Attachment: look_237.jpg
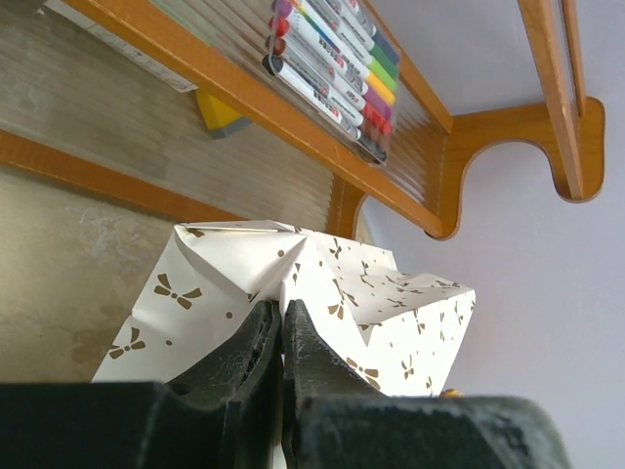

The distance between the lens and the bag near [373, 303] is 19.4 centimetres.
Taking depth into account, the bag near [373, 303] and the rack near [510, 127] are 36.9 centimetres apart.
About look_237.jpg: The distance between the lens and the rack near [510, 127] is 47.1 centimetres.
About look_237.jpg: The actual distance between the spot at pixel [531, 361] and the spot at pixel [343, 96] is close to 62.6 centimetres.
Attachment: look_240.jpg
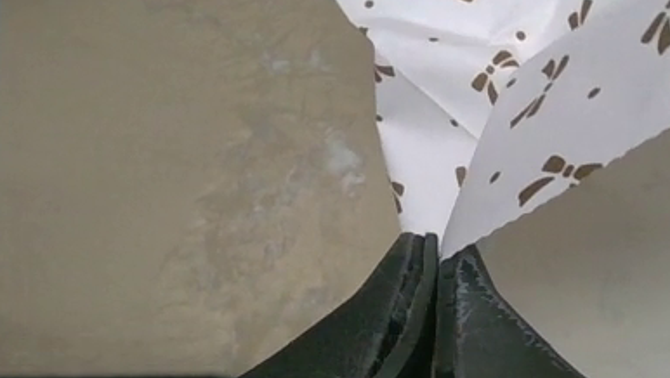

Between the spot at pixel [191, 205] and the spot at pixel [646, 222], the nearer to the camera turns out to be the spot at pixel [646, 222].
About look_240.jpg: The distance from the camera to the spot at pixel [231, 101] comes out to 41.7 centimetres.
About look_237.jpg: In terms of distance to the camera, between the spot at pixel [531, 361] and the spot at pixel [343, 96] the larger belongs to the spot at pixel [531, 361].
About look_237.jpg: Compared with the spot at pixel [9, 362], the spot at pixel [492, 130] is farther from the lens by 21.1 centimetres.
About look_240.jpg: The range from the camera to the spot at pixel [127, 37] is 44.3 centimetres.
